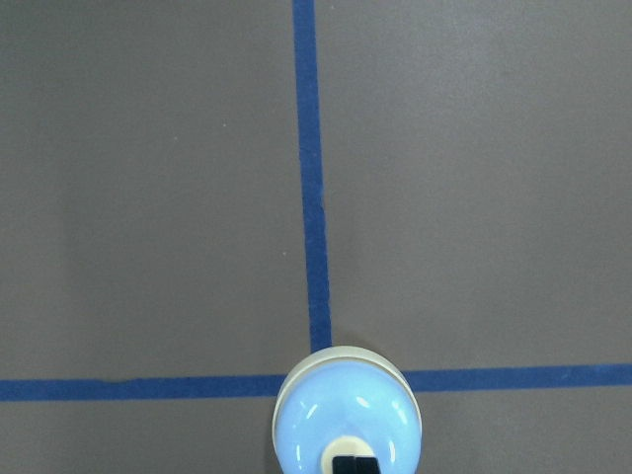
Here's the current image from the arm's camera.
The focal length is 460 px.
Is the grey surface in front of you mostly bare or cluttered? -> Mostly bare
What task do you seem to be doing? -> I seem to be reaching for or pressing the round, light-blue object with a pale knob-like part.
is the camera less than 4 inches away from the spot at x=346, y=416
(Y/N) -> N
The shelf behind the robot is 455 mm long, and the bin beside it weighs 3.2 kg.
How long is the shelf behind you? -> The shelf behind me is 455 mm long.
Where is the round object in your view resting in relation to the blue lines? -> It is resting on the grey surface, over the spot where the blue lines meet.
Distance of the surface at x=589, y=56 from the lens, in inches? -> Close to 8.2 inches.
